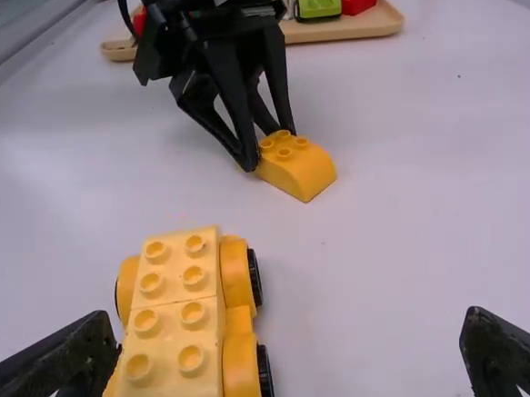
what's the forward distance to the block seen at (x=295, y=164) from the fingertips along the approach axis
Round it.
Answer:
About 5 in.
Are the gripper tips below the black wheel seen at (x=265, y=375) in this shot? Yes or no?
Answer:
No.
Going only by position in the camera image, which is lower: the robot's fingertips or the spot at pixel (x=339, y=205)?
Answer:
The robot's fingertips.
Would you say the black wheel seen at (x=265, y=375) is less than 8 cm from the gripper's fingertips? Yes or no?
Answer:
Yes.
